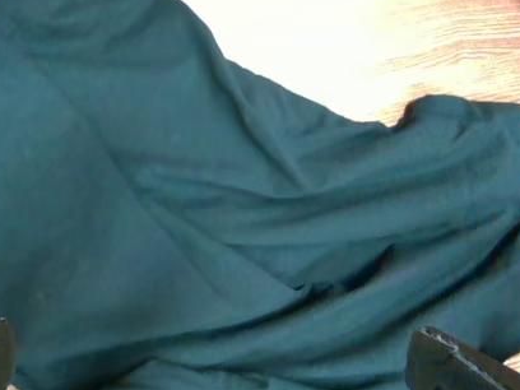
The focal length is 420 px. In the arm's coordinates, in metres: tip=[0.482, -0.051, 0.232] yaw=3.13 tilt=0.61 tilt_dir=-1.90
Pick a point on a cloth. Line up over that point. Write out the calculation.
Cloth: at (216, 238)
Spot straight below the gripper: (147, 271)
Offset right in the picture ≈ 0.055 m
Offset up in the picture ≈ 0.026 m
Picture right, in the arm's axes = (cos(yaw), sin(yaw)) = (cos(3.13), sin(3.13)) = (-1.000, 0.012)
Picture up, in the arm's axes = (-sin(yaw), cos(yaw)) = (-0.012, -1.000)
Move = offset right × picture right + offset up × picture up = 0.055 × (-1.000, 0.012) + 0.026 × (-0.012, -1.000) = (-0.055, -0.025) m
New position = tip + move = (0.482, -0.051) + (-0.055, -0.025) = (0.427, -0.076) m
Distance to move = √((-0.055)² + (-0.025)²) = 0.060 m
Lined up already (within 0.02 m)? 0.060 ≥ 0.02, so no
